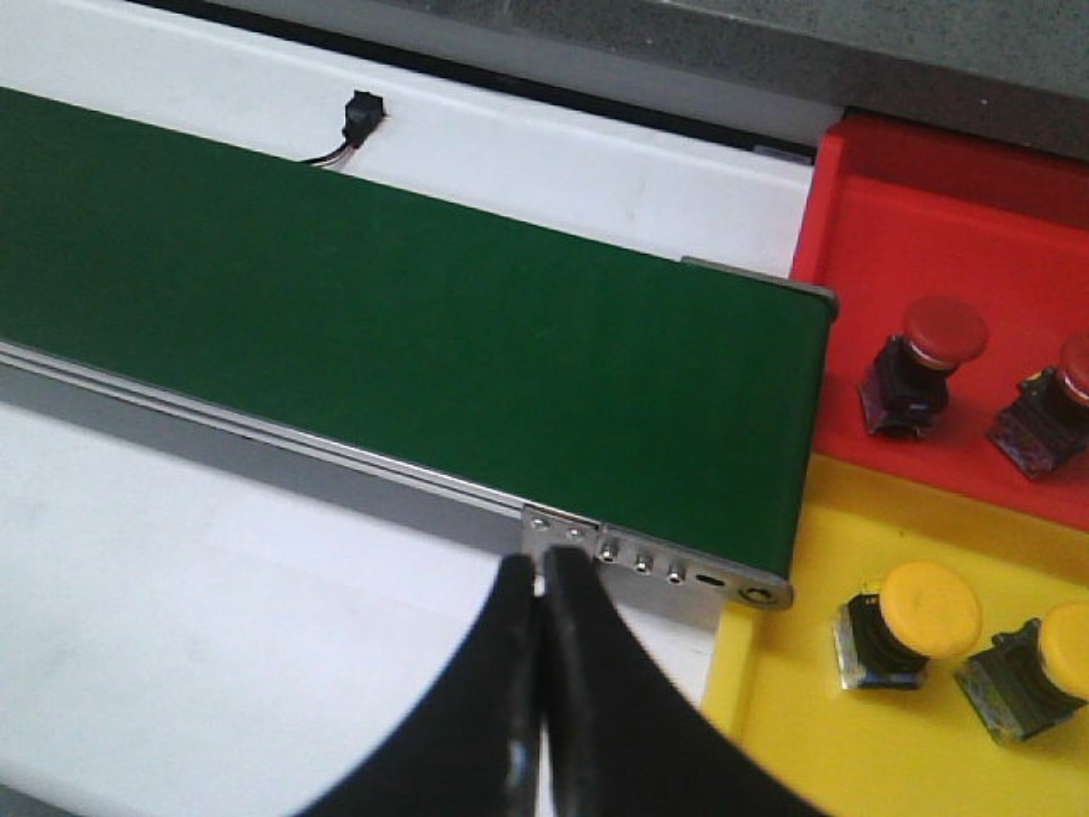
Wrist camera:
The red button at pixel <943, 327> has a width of 3.5 centimeters.
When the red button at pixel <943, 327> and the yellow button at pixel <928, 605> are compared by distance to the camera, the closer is the yellow button.
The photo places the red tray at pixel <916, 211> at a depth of 52.8 centimeters.
